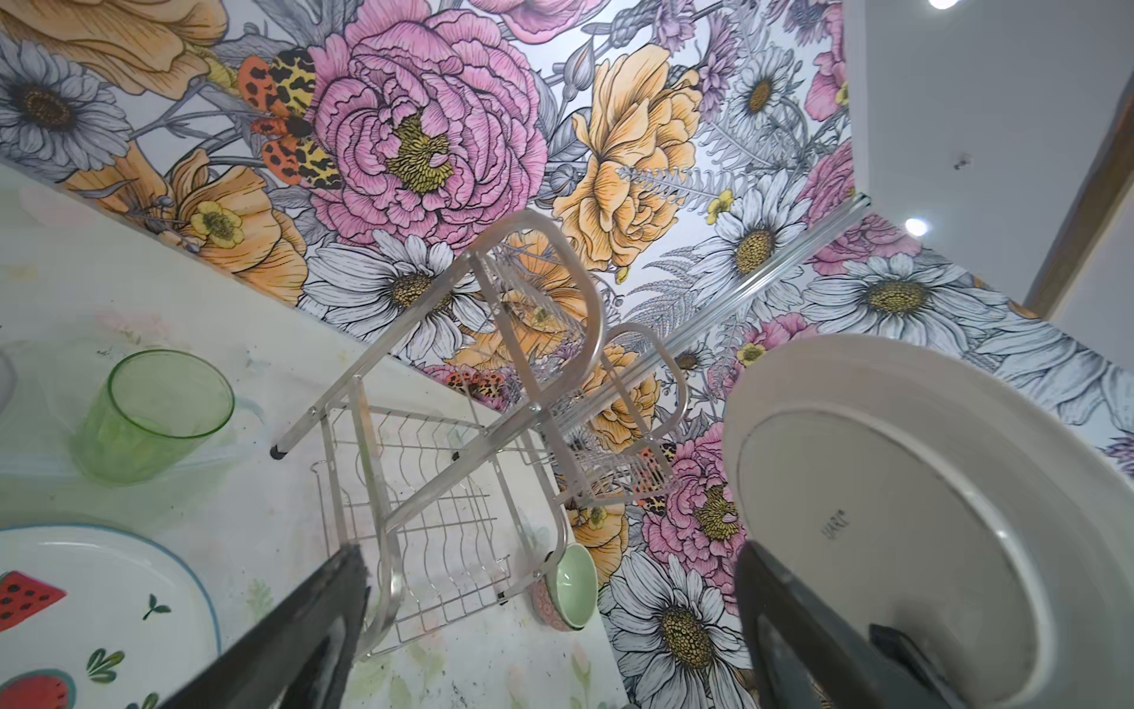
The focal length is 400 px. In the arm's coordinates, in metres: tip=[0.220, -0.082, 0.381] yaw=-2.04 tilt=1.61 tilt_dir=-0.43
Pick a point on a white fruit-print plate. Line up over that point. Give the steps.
White fruit-print plate: pixel (108, 631)
Going straight down, the gripper lands: below the image
Error right in the image ≈ -0.044 m
Error up in the image ≈ 0.119 m
Image right, in the arm's axes = (cos(yaw), sin(yaw)) = (cos(-2.04), sin(-2.04)) = (-0.452, -0.892)
Image up, in the arm's axes = (-sin(yaw), cos(yaw)) = (0.892, -0.452)
Move = error right × image right + error up × image up = -0.044 × (-0.452, -0.892) + 0.119 × (0.892, -0.452) = (0.126, -0.015) m
Target = tip + move = (0.220, -0.082) + (0.126, -0.015) = (0.346, -0.097) m
Length of the move = √(0.126² + (-0.015)²) = 0.127 m
Lined up before moving (within 0.02 m)? 0.127 ≥ 0.02, so no
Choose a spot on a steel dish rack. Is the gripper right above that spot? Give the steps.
Steel dish rack: pixel (415, 506)
Going straight down, the gripper lands: below the image
Error right in the image ≈ 0.057 m
Error up in the image ≈ 0.189 m
Image right, in the arm's axes = (cos(yaw), sin(yaw)) = (cos(-2.04), sin(-2.04)) = (-0.452, -0.892)
Image up, in the arm's axes = (-sin(yaw), cos(yaw)) = (0.892, -0.452)
Move = error right × image right + error up × image up = 0.057 × (-0.452, -0.892) + 0.189 × (0.892, -0.452) = (0.143, -0.136) m
Target = tip + move = (0.220, -0.082) + (0.143, -0.136) = (0.363, -0.218) m
Length of the move = √(0.143² + (-0.136)²) = 0.197 m
Lined up (within 0.02 m)? 0.197 ≥ 0.02, so no
